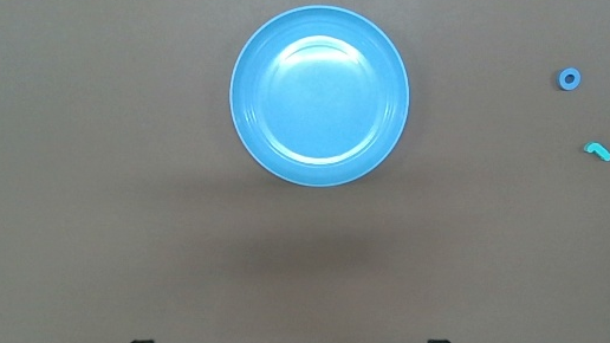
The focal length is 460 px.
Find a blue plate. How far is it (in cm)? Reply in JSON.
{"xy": [319, 97], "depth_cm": 52.3}
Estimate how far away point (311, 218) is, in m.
0.559
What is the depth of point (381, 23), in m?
0.514
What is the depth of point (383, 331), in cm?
59.3
